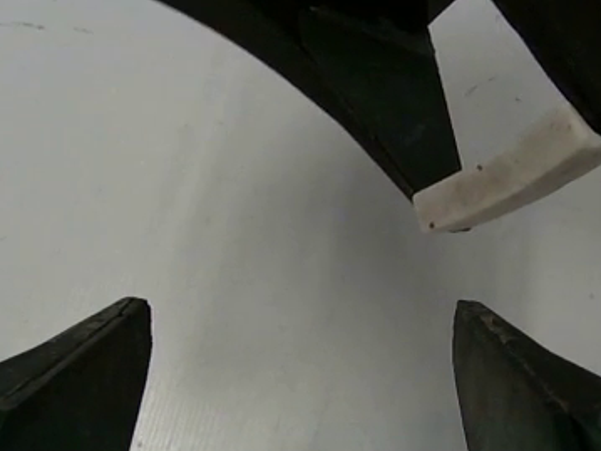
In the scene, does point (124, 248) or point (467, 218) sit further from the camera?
point (124, 248)

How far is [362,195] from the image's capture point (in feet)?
1.465

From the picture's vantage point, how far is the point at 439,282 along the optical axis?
42.1 cm

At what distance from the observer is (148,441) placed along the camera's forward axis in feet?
1.180

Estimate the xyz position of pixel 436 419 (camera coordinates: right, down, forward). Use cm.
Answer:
(7.9, 11.4, 37.9)

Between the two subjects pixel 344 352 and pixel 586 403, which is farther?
pixel 344 352

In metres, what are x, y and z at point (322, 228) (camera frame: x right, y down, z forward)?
(0.015, 0.002, 0.432)

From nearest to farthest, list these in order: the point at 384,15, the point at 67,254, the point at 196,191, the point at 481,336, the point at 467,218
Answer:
the point at 481,336, the point at 467,218, the point at 384,15, the point at 67,254, the point at 196,191

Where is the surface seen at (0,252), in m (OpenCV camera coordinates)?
(-0.182, 0.016, 0.403)

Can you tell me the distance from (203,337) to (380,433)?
0.117 m

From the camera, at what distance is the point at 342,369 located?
38.9 centimetres

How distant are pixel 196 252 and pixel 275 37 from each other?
0.244 meters

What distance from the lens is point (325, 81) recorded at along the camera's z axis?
18.7 cm

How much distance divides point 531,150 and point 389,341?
0.857 feet

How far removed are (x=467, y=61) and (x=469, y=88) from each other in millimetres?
26

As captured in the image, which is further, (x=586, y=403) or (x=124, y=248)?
(x=124, y=248)

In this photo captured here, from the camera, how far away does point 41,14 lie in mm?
493

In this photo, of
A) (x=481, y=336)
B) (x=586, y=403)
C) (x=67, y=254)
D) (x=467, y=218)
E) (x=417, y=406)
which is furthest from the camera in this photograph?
(x=67, y=254)

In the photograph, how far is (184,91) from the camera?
1.551 ft

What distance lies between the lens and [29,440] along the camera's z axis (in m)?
0.091

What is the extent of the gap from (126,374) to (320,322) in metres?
0.272

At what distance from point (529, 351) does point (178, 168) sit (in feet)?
1.182

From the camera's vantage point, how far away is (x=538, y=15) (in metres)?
0.142
